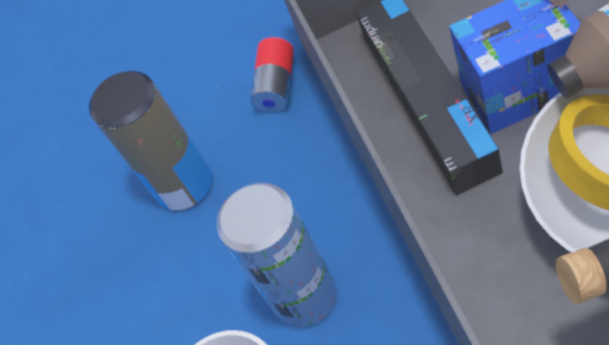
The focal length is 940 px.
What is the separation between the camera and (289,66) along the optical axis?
0.849 meters

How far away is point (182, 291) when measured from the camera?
77.7cm

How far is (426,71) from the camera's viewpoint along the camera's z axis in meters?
0.779

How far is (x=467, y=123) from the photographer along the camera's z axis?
74.0 centimetres

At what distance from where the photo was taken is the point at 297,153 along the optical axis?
821 mm

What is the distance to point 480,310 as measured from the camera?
69.5cm

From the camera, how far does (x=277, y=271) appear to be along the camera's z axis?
25.59 inches
